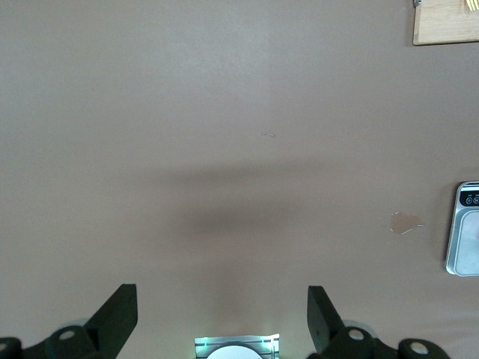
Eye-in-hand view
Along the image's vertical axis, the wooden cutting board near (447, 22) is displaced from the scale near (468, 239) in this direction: up.
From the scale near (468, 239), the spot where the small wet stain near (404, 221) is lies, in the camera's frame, 0.112 m to the left, 0.032 m up and 0.026 m forward.
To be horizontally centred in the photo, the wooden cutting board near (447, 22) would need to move left.
